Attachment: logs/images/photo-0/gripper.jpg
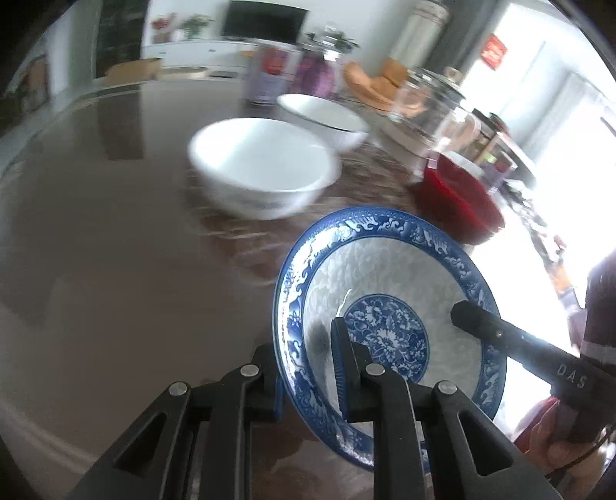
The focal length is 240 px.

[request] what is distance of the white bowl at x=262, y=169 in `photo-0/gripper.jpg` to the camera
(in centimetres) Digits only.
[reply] 19.9
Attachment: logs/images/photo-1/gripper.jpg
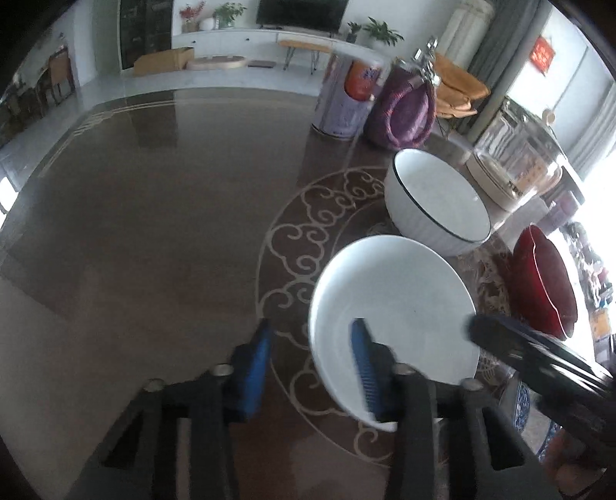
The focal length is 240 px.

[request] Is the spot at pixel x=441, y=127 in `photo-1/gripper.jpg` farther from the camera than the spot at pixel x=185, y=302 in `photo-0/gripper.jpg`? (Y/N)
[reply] Y.
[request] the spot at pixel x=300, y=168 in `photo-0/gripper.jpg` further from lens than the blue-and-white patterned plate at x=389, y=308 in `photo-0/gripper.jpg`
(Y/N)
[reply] Y.
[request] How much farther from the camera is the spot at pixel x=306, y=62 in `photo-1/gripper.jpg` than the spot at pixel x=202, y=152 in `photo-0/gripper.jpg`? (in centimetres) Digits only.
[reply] 161.3
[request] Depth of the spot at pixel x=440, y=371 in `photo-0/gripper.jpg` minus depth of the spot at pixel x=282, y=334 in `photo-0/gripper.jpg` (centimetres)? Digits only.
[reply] 3.8
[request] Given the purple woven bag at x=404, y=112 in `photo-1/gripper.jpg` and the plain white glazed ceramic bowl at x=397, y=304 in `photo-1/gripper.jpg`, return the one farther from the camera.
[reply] purple woven bag
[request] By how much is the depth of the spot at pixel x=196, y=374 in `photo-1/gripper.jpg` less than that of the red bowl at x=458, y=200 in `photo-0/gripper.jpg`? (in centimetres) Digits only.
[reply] 11.4
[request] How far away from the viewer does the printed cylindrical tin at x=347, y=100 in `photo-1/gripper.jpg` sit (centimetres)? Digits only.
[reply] 23.0
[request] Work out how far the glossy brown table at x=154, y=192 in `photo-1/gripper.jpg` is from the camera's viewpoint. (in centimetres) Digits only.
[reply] 18.7
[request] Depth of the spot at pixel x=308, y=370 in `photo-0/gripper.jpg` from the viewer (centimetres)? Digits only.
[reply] 8.3
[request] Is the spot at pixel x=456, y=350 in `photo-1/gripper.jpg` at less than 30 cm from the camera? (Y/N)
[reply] Y.
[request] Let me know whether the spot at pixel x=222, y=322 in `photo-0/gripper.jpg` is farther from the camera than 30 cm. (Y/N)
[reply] N.
